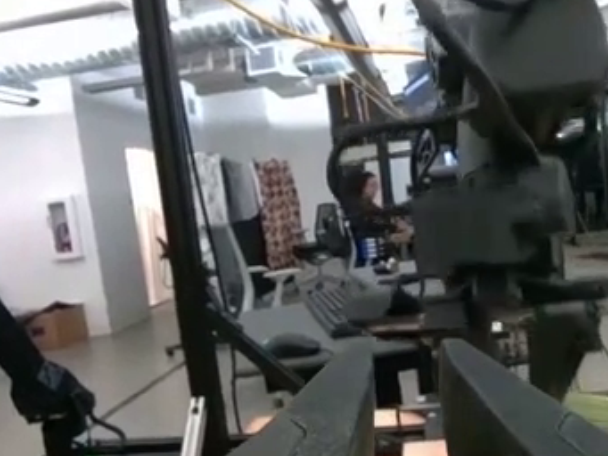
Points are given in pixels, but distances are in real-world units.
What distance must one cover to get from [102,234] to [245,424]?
5166mm

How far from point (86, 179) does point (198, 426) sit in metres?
5.344

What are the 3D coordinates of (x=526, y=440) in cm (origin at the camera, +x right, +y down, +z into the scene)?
(2.7, 2.6, 6.7)

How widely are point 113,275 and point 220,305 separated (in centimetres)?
538.9

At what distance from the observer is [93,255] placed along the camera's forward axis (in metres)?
5.746

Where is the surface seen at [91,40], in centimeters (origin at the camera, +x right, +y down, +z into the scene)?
(-180.5, -160.8, 525.1)

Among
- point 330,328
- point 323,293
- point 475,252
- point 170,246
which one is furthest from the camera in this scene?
point 323,293

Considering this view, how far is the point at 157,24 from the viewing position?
2.545 ft

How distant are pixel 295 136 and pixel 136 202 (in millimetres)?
1827

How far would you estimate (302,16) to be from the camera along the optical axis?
469.4 centimetres

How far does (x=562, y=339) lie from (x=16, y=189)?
6145 millimetres

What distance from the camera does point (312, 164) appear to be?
19.150 feet

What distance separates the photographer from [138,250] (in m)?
6.260

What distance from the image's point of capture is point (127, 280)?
19.950ft

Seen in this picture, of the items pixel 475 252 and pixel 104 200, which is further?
pixel 104 200

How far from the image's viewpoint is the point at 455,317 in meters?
0.295

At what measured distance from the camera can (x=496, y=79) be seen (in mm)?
260

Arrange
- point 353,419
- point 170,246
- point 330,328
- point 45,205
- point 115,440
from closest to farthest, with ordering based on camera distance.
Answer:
1. point 353,419
2. point 170,246
3. point 115,440
4. point 330,328
5. point 45,205

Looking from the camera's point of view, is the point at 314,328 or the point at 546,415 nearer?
the point at 546,415

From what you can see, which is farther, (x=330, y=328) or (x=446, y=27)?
(x=330, y=328)

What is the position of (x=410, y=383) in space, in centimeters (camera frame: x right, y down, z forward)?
(22.7, 33.1, 119.2)

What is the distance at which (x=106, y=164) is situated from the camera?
5.995 metres

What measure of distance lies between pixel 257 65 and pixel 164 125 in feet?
16.927
